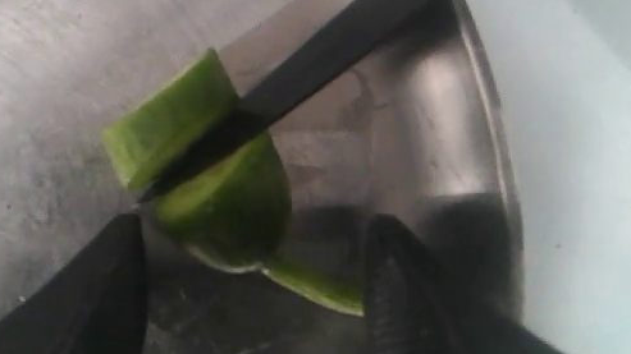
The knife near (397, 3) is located 6.6 centimetres from the end effector's fingertips.
